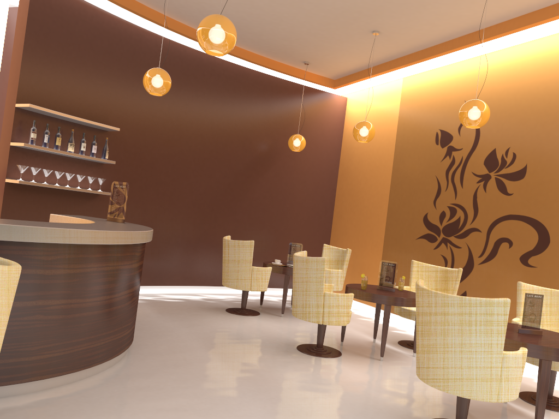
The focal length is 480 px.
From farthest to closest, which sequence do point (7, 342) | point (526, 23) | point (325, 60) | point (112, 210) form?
point (325, 60) > point (526, 23) > point (112, 210) > point (7, 342)

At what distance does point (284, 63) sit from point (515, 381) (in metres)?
6.50

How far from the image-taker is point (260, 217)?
27.7ft

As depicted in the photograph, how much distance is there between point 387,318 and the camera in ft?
16.5

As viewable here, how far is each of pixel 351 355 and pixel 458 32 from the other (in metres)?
4.28

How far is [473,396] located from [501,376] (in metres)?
0.22

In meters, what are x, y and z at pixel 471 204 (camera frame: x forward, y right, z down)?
(6.42, 2.54, -0.06)

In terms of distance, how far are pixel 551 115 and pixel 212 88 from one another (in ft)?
15.8

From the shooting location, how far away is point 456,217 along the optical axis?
6.62m

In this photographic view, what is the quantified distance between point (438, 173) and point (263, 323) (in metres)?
3.28

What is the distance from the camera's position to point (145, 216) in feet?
23.4

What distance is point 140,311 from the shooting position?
19.4ft

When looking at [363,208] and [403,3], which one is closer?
[403,3]

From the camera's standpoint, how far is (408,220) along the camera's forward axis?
292 inches

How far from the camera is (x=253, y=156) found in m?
8.30

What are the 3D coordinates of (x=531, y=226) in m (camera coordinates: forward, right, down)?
(5.63, 2.94, 0.20)

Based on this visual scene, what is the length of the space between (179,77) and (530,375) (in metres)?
6.08

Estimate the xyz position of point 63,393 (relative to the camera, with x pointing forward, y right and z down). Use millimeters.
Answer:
(3230, -1444, 1229)

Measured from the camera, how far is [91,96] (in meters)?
6.37

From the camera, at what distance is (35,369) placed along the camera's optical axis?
3.15m

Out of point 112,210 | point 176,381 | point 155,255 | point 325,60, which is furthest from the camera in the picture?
point 325,60

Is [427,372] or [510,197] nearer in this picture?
[427,372]

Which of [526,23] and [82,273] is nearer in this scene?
[82,273]
